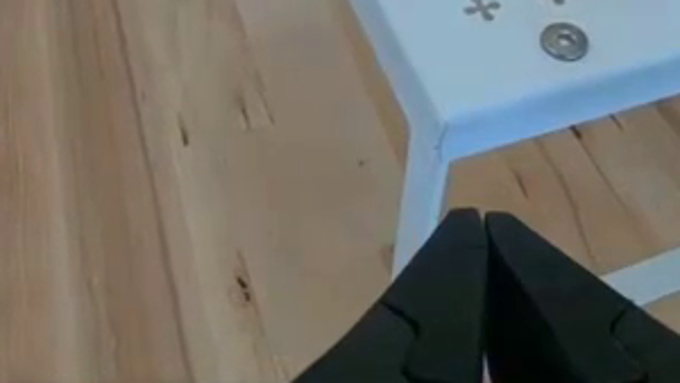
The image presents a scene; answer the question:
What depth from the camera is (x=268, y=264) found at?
11.16 inches

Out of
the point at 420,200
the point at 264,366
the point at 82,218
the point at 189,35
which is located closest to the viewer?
the point at 420,200

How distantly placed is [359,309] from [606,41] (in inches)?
6.29

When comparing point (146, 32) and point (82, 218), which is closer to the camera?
point (82, 218)

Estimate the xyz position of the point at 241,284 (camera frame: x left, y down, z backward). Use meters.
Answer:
(0.035, 0.033, -0.279)

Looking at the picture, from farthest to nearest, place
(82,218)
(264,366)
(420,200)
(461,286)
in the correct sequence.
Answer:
(82,218) → (264,366) → (420,200) → (461,286)

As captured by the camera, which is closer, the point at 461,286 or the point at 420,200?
the point at 461,286

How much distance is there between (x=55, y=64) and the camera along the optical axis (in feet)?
1.109

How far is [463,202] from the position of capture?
29.7 centimetres

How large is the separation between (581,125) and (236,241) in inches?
6.07

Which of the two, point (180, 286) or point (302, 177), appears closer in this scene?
point (180, 286)

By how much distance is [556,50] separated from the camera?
135 mm

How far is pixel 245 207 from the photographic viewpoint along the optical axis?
29.7 centimetres

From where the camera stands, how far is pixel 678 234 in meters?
0.288

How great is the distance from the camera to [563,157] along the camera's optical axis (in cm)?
30.9

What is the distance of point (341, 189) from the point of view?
0.988 ft

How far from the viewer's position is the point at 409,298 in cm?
7.7

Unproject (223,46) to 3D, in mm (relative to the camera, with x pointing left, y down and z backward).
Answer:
(53, -67, -344)

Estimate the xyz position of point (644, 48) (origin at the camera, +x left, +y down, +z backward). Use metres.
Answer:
(-0.059, -0.027, -0.136)

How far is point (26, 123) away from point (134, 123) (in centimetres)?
4.4

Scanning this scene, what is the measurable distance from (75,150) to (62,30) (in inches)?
2.81

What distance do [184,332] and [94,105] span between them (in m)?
0.113

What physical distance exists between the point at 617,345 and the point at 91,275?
0.803 feet
